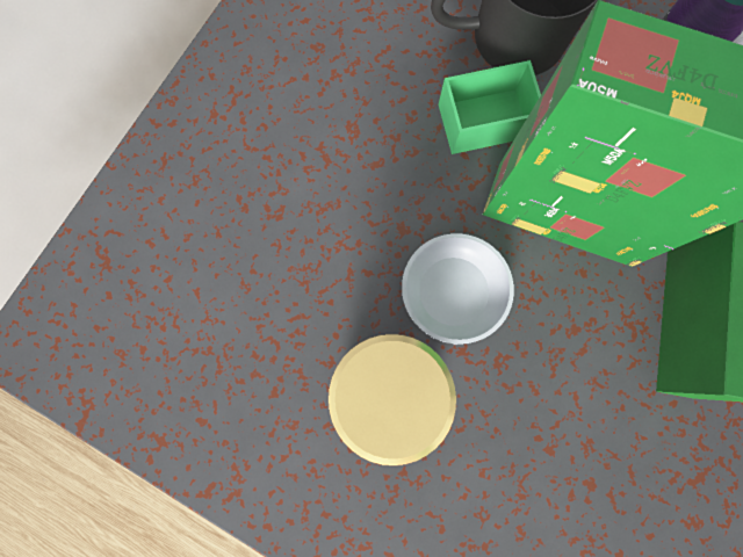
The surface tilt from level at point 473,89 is 90°.
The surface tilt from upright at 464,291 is 90°.
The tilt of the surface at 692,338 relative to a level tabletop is 90°.
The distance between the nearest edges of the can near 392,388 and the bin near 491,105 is 17 cm.
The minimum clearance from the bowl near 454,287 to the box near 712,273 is 12 cm.
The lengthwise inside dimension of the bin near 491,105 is 7 cm.
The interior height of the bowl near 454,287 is 2 cm.
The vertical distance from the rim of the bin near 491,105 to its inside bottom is 4 cm.
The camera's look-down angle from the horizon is 79°.
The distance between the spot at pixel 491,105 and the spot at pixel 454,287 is 16 cm.
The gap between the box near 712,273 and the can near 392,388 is 17 cm.
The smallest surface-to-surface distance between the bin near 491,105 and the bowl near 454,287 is 8 cm.
